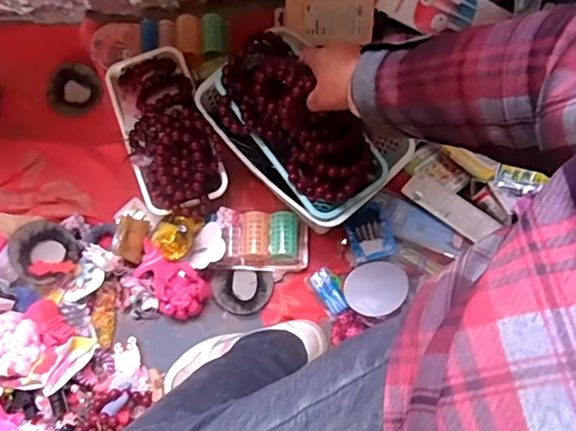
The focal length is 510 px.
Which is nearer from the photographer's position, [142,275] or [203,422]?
[203,422]

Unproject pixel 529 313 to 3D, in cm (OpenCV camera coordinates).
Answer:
(9.6, 4.0, 20.5)

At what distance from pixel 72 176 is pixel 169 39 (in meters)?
0.285

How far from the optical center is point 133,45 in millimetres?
893

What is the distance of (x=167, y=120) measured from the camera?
74.0 cm

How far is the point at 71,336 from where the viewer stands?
0.719 meters

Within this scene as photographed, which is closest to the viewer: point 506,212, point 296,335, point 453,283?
point 453,283

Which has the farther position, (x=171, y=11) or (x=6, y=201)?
(x=171, y=11)

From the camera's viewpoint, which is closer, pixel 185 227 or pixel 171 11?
pixel 185 227

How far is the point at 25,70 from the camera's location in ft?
2.918

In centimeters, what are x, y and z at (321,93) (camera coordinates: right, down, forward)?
(3.5, -13.0, 56.1)

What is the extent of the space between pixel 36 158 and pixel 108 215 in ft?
0.537

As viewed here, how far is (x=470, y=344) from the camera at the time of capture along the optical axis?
8.30 inches

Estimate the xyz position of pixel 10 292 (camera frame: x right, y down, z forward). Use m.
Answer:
(-0.413, 0.114, 0.724)

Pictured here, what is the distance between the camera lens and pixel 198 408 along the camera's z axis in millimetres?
411

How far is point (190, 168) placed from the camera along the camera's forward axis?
747 millimetres

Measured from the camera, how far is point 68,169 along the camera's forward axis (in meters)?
0.827

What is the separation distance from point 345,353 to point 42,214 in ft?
1.973

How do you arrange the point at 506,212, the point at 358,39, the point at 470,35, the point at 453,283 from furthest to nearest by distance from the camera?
1. the point at 358,39
2. the point at 506,212
3. the point at 470,35
4. the point at 453,283

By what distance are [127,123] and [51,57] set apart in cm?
24.8

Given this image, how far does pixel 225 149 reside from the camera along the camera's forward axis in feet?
2.484

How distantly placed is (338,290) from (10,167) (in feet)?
1.881

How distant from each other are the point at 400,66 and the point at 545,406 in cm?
35.0
